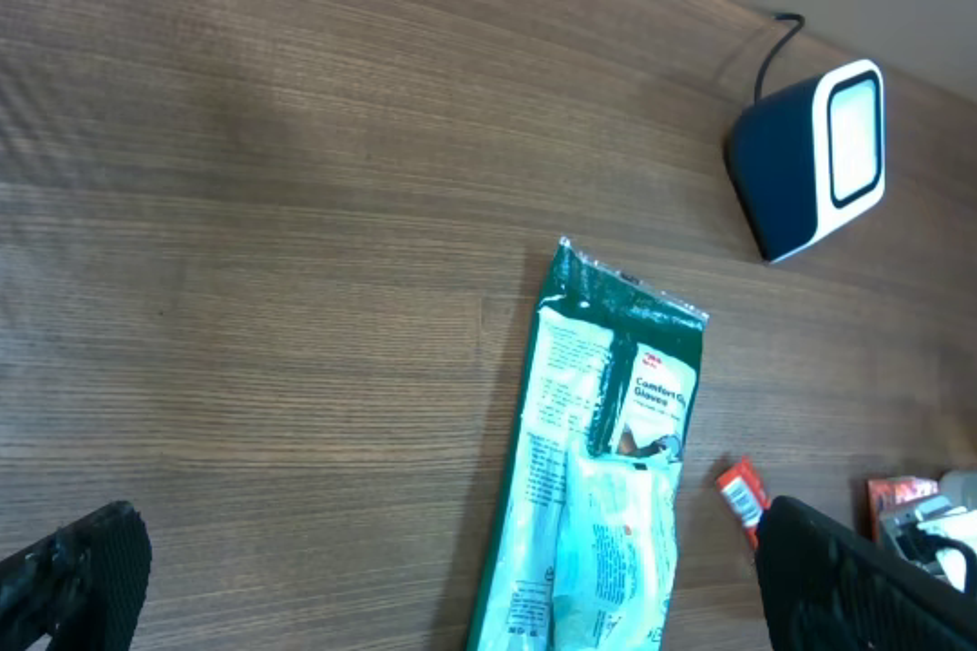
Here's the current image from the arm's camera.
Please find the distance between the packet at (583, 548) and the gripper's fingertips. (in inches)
9.7 in.
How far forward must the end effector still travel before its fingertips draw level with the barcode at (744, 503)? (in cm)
24.2 cm.
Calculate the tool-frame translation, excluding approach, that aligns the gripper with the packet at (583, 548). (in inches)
2.7 in right and 6.9 in down.
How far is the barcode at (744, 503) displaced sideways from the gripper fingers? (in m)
0.202 m right.
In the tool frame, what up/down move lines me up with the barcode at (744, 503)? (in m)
0.218 m down.
